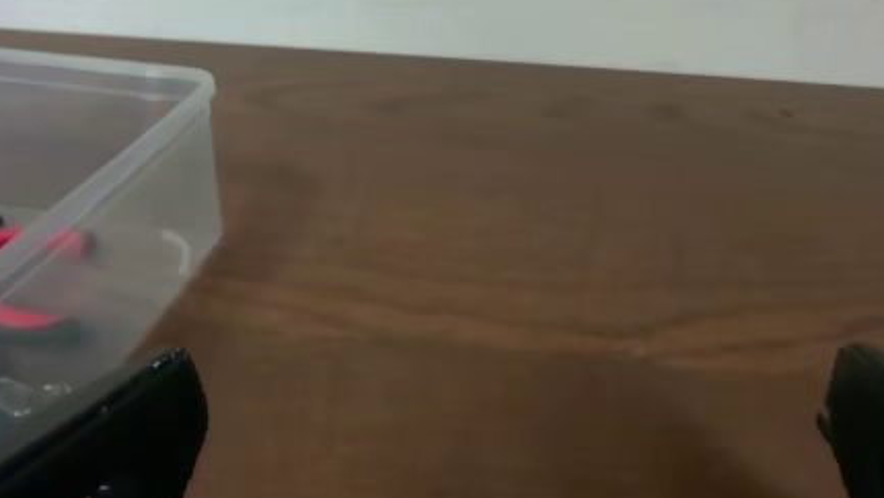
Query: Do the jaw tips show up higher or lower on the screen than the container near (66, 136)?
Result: lower
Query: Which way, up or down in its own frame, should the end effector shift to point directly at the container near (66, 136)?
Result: down
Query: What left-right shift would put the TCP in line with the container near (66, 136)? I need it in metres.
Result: left: 0.242 metres
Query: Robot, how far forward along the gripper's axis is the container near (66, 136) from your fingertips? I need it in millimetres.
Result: 264 millimetres
